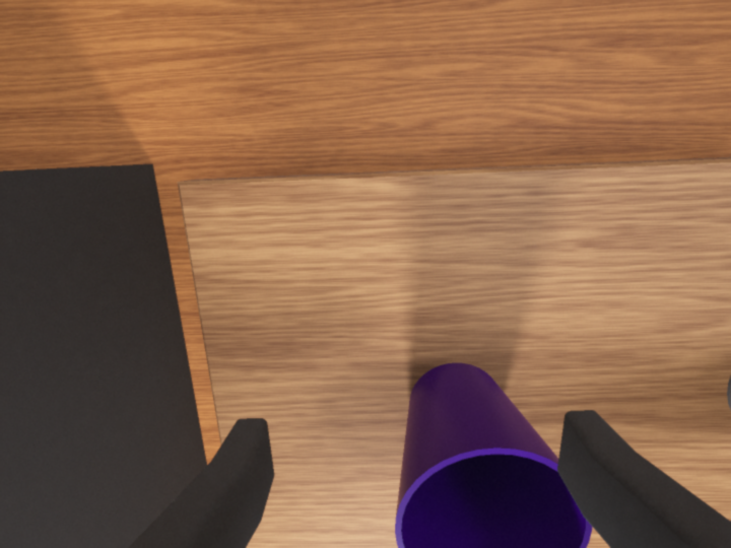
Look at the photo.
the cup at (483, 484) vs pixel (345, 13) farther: Pixel (345, 13)
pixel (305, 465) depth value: 30.3 centimetres
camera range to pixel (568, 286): 25.8 centimetres
